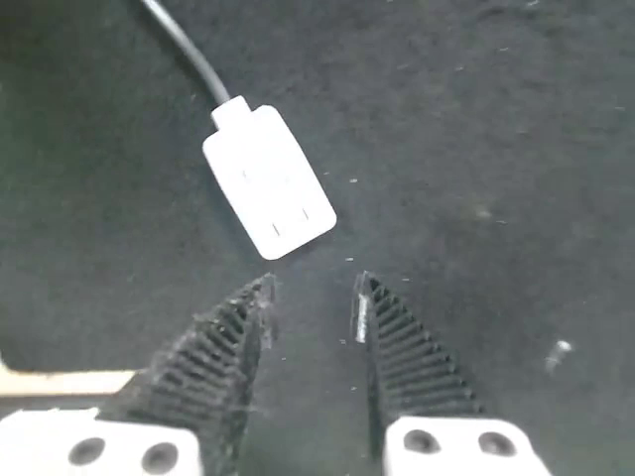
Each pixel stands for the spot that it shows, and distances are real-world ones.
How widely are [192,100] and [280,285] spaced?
0.079 metres

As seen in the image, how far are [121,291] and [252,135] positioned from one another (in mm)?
81

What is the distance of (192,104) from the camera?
0.166m

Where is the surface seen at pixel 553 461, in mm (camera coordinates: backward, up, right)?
(-229, -117, 123)

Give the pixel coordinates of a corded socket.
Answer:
(269, 193)

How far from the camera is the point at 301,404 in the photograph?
0.200 m

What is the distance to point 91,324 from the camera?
0.180 metres

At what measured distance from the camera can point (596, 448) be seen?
23.2 cm

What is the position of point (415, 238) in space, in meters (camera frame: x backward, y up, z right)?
(-0.191, -0.003, 0.044)

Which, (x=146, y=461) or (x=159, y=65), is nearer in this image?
(x=146, y=461)

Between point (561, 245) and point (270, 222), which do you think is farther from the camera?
point (561, 245)

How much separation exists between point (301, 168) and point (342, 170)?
0.019 m

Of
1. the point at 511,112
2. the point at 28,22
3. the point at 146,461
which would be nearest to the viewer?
the point at 146,461

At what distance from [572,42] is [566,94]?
0.067 feet

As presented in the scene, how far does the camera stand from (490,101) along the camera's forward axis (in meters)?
0.183

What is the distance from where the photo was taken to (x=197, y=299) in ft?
0.603

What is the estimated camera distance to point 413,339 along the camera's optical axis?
106mm

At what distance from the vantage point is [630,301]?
21.4cm
